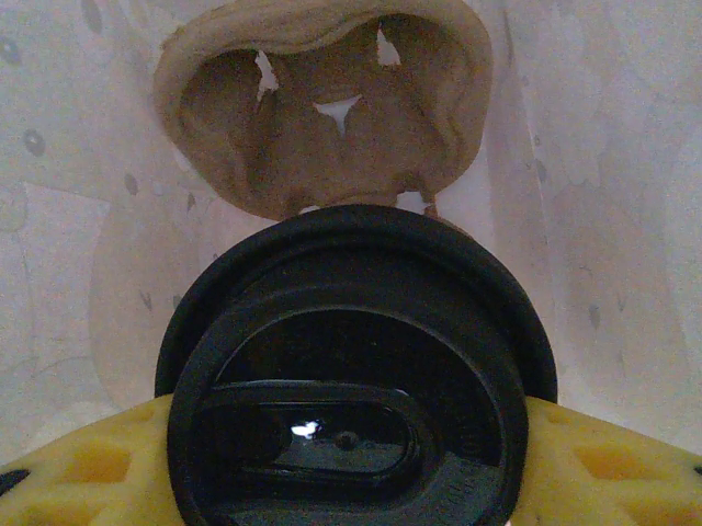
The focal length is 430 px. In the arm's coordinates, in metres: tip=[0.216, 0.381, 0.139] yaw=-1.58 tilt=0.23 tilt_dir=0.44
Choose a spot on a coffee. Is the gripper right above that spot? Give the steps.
Coffee: at (351, 374)
Going straight down, the gripper lands at: (357, 420)
Gap right in the image: about 0.000 m
Gap up in the image: about 0.017 m
Image right, in the arm's axes = (cos(yaw), sin(yaw)) = (cos(-1.58), sin(-1.58)) = (-0.009, -1.000)
Image up, in the arm's axes = (-sin(yaw), cos(yaw)) = (1.000, -0.009)
Move = gap right * image right + gap up * image up = 0.000 * (-0.009, -1.000) + 0.017 * (1.000, -0.009) = (0.017, 0.000) m
New position = tip + move = (0.216, 0.381) + (0.017, 0.000) = (0.233, 0.381) m
Distance to move = sqrt(0.017^2 + 0.000^2) = 0.017 m
Lined up (within 0.02 m)? 0.017 < 0.02, so yes
